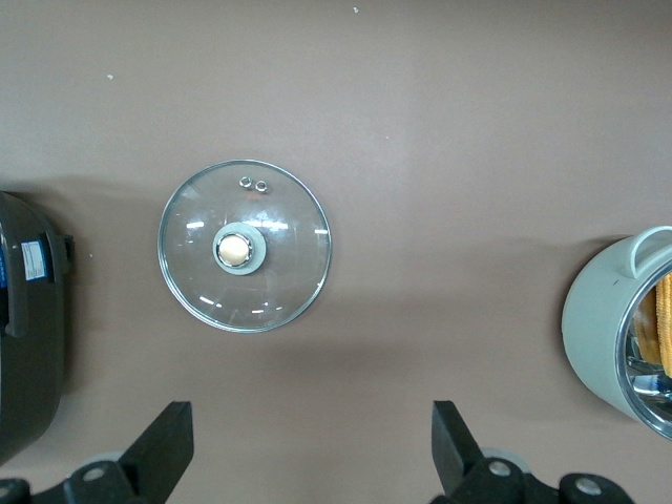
alignment offset from the gripper axis to the lid located at (246, 236):
4.2 inches left, then 2.2 inches up
the lid located at (246, 236) ahead of fingertips along the tool axis:
13.9 inches
